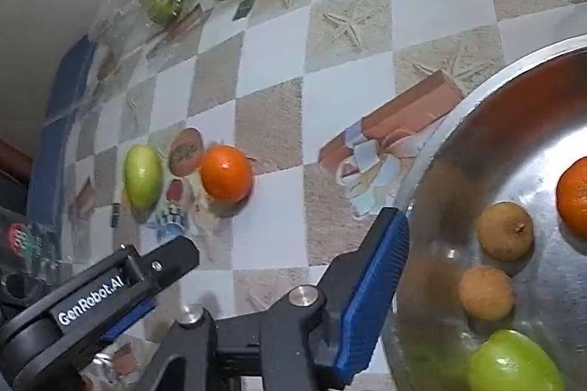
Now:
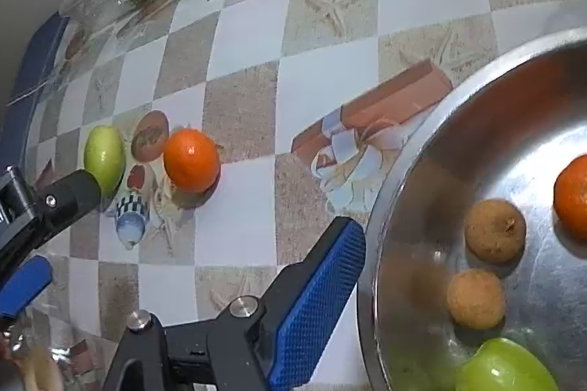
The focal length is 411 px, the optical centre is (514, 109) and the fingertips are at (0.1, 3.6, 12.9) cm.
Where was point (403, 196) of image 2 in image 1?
[418, 202]
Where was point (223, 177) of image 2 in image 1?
[256, 188]
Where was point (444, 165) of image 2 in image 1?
[456, 171]
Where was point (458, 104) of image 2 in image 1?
[465, 114]
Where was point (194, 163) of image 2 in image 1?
[229, 176]
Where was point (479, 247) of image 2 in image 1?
[491, 247]
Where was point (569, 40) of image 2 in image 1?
[568, 49]
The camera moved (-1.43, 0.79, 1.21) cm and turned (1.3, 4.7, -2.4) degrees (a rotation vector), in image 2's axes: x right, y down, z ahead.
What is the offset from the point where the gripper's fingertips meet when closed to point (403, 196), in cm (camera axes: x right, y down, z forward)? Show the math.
In image 1: (418, 202)
Lens distortion: small
Corrected for the turn = (418, 202) rotated by (-1.3, -4.7, 2.4) degrees = (377, 209)
Disparity in x = 377 - 403 = -26 px
Pixels from centre = 377 - 514 = -137 px
Depth = (focal length × move right - pixels from centre × move ahead) / disparity = (411 × (-1.43) - (-137) × 1.21) / (-26) = (-587.73 - (-165.77)) / (-26) = -421.96 / (-26) = 16.2 cm
Right of the camera ≈ -4.5 cm
Down from the camera ≈ 3.6 cm
Offset = (right, down, depth) - fingertips = (-4.5, 3.6, 16.2) - (0.1, 3.6, 12.9) = (-4.6, 0.0, 3.3) cm
Between the fingers? no
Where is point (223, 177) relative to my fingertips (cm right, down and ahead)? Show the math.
In image 1: (256, 188)
Lens distortion: too large to triangulate
Depth ≈ 19.7 cm
Right of the camera ≈ -17.3 cm
Down from the camera ≈ 4.0 cm
Offset = (right, down, depth) - fingertips = (-17.3, 4.0, 19.7) - (0.1, 3.6, 12.9) = (-17.4, 0.4, 6.8) cm
Between the fingers? no
